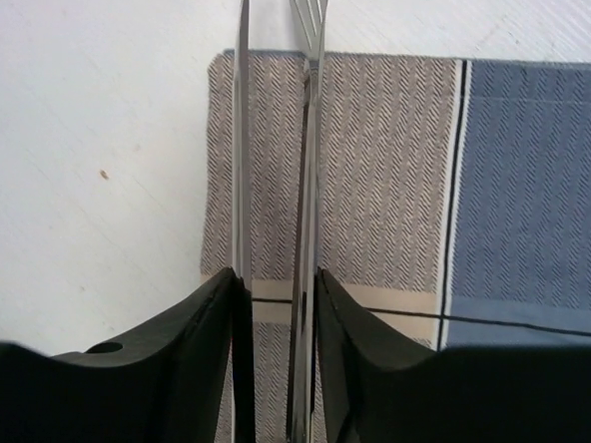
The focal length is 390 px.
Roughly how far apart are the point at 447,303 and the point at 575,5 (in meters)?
0.173

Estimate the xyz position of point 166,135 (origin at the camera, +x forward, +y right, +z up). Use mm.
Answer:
(247, -81, 54)

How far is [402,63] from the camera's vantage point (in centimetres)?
21.9

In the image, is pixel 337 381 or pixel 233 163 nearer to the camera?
pixel 337 381

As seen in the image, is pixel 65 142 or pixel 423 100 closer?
pixel 423 100

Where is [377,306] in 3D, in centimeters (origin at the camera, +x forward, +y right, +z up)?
(23.2, 4.9, -5.1)

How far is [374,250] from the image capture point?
23.0cm

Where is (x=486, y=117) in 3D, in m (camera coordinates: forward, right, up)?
(0.217, 0.105, 0.057)

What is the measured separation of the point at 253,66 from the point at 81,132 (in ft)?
0.404

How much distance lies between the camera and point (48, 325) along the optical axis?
269mm

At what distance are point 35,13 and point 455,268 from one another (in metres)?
0.309

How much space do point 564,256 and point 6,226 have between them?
35.6 cm

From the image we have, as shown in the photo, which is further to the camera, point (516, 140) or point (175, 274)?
point (175, 274)

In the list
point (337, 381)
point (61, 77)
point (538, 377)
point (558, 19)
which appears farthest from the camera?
point (61, 77)

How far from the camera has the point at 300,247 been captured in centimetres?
23.5

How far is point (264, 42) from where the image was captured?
23.4 centimetres

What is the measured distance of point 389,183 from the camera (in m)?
0.226

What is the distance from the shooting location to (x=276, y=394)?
0.243 meters

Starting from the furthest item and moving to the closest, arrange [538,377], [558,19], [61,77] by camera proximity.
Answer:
[61,77]
[558,19]
[538,377]

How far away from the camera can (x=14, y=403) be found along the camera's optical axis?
0.035 m

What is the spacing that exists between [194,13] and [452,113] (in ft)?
0.539

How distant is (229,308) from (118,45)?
203mm

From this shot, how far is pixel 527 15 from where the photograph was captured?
21.3 cm
